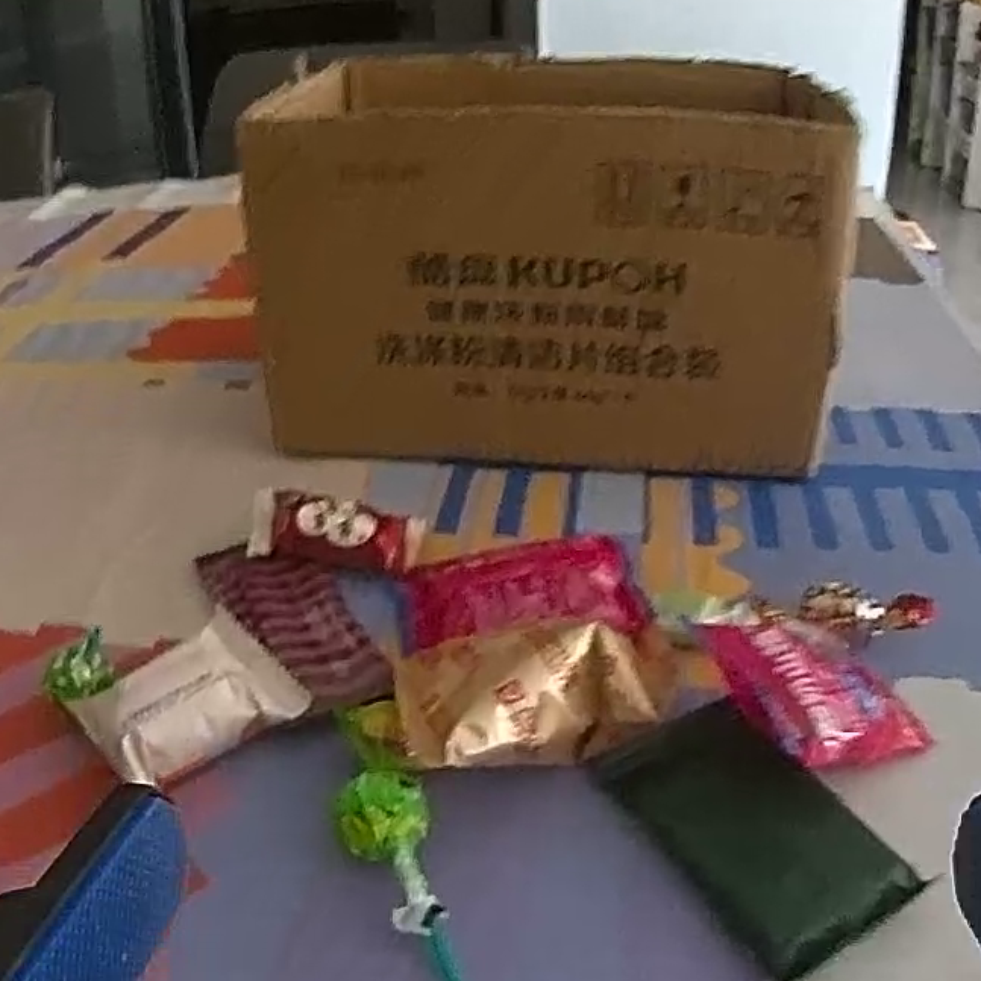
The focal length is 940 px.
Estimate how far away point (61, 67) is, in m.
1.619
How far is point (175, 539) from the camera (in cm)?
35.3
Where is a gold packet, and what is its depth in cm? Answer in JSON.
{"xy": [561, 689], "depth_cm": 24.5}
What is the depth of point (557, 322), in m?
0.352
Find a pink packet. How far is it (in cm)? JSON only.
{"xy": [578, 579], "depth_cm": 31.1}
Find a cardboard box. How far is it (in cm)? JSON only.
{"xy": [502, 258], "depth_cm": 33.8}
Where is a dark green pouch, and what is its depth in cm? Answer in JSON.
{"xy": [764, 840], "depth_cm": 23.0}
